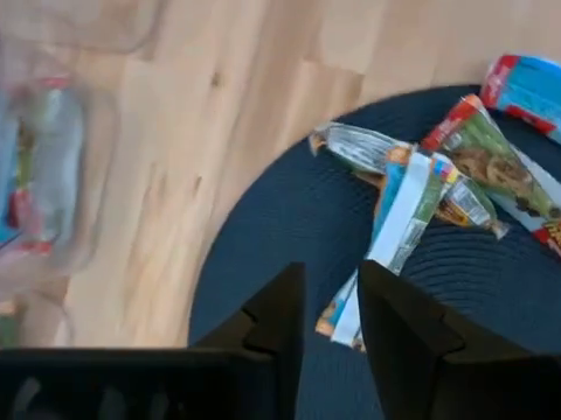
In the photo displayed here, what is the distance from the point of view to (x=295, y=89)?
0.26 meters

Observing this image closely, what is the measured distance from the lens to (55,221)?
281 mm

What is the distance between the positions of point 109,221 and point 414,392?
10.82 inches

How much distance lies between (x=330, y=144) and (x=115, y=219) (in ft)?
0.57

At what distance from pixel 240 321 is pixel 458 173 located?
191 mm

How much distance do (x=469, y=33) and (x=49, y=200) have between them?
1.006 ft

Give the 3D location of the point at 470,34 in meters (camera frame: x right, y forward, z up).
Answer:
(0.122, 0.236, 0.113)

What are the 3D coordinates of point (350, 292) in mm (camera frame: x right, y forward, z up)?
(45, 241, -53)

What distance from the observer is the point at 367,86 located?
25.0cm

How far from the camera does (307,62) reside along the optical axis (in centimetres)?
25.9

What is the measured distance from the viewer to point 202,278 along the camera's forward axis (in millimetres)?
276

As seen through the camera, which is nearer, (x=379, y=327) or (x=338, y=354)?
(x=379, y=327)

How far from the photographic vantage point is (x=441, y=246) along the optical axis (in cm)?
24.0

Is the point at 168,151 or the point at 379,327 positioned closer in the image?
the point at 379,327

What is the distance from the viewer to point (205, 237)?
277 mm

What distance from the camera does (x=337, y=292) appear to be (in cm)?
25.5
